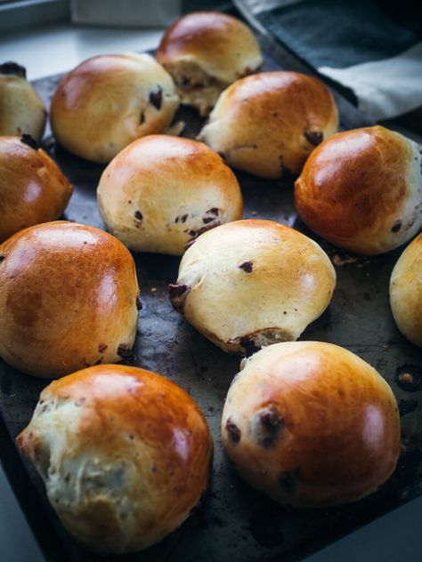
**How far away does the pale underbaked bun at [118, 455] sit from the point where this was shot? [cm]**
Approximately 38.6cm.

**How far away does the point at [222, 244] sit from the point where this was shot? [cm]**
Approximately 49.0cm.

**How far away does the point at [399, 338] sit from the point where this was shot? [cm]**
Approximately 50.9cm.

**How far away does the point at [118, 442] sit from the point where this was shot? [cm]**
Approximately 38.7cm.

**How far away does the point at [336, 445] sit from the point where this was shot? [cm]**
Approximately 40.1cm.

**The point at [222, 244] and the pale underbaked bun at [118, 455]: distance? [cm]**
I'd say 14.7cm.

